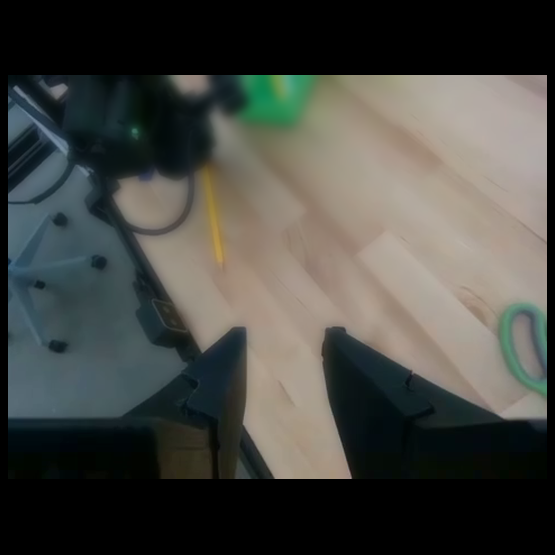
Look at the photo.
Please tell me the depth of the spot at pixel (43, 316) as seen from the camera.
~1.59 m
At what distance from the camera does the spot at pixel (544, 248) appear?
~0.34 m
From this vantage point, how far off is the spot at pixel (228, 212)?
~0.46 m
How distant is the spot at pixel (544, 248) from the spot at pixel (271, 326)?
~0.27 m
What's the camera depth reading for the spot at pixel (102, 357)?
~1.43 m
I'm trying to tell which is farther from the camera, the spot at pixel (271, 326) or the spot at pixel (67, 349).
the spot at pixel (67, 349)
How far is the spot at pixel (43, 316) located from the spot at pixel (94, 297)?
~0.30 m
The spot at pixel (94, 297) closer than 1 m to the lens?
no
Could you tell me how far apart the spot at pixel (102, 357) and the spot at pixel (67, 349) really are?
~0.21 m
